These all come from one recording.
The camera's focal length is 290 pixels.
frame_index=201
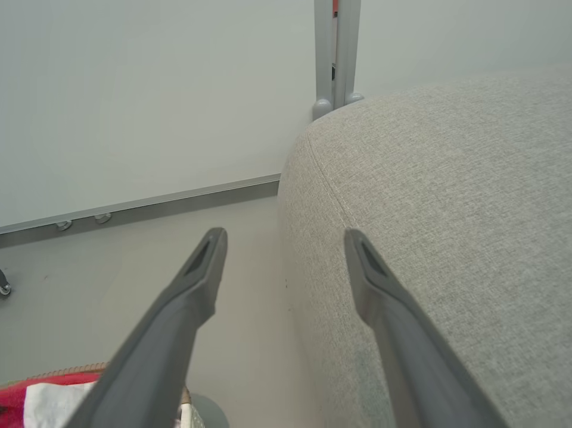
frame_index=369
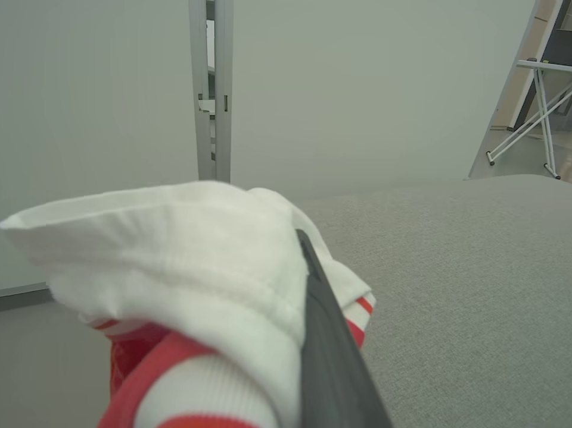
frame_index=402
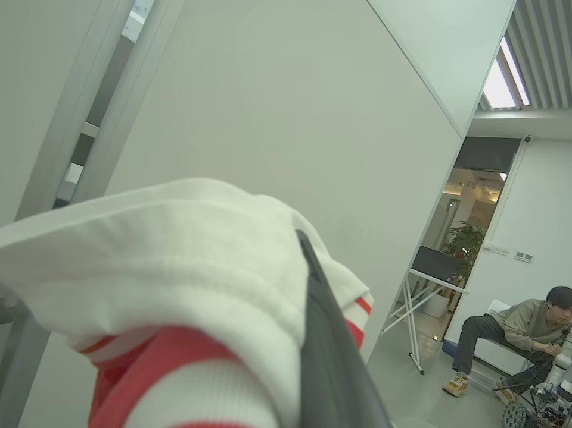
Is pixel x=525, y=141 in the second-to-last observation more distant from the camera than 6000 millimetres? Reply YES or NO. NO
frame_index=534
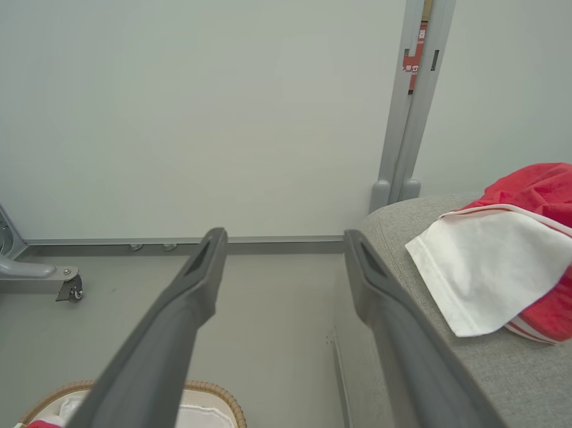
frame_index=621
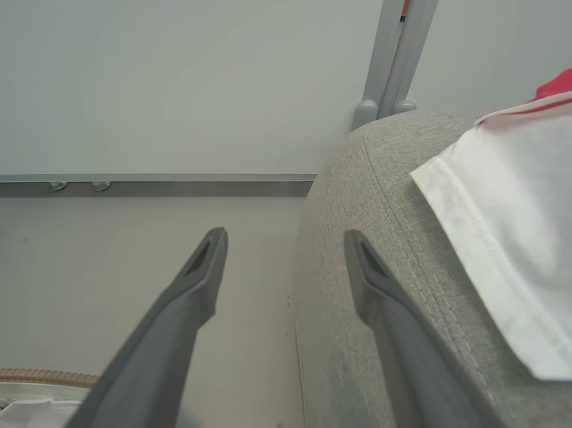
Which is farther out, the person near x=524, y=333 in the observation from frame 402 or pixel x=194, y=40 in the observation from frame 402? The person near x=524, y=333 in the observation from frame 402
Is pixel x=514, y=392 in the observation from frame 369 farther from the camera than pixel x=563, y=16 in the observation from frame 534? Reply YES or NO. NO
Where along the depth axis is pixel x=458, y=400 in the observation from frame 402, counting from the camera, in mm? Around 1661 millimetres
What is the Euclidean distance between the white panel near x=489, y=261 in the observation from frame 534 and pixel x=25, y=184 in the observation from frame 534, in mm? Around 952 millimetres
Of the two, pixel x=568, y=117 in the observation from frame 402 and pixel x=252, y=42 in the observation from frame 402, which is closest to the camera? Pixel x=252, y=42 in the observation from frame 402
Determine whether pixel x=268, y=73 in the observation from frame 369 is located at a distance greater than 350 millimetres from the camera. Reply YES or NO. YES
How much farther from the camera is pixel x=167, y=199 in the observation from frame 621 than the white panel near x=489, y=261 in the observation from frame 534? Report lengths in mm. 454 millimetres
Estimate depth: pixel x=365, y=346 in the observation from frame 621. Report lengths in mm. Around 153 millimetres
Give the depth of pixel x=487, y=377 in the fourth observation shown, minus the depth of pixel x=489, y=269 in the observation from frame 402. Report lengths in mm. -2924 millimetres
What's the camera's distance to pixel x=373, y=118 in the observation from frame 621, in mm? Around 539 millimetres
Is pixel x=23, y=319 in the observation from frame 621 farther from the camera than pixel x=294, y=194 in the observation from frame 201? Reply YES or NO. YES
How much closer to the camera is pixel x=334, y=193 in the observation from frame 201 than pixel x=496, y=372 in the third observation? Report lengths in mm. 1854 millimetres
